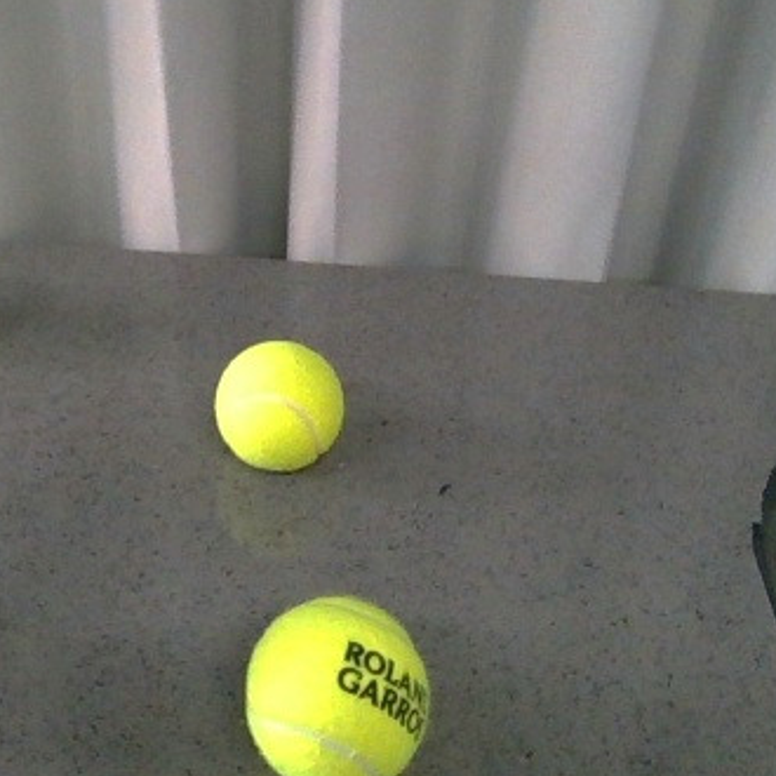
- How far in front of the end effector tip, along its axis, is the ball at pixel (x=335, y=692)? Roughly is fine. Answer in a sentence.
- The along-axis distance from the fingertips to the ball at pixel (x=335, y=692) works out to 12 centimeters.
